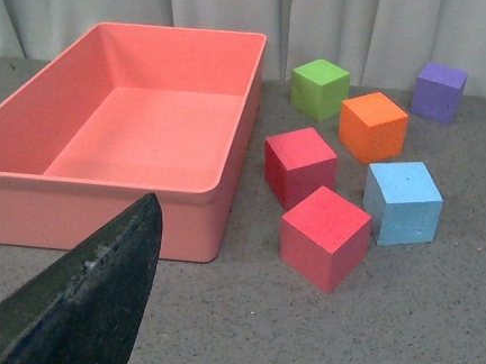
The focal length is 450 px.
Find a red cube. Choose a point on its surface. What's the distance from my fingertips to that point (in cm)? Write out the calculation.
Where the fingertips would meet: at (349, 210), depth ≈ 10.2 cm
Red cube: at (325, 229), depth ≈ 39.5 cm
Ahead = object depth - fingertip depth = 39.5 - 10.2 = 29.3 cm
Right of the fingertips ≈ 0.9 cm
Down from the fingertips ≈ 7.0 cm
Straight-line distance = √(ahead² + right² + down²) = √(29.3² + 0.9² + 7.0²) = 30.1 cm
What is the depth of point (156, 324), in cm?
37.4
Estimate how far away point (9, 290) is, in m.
0.39
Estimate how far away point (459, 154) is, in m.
0.60
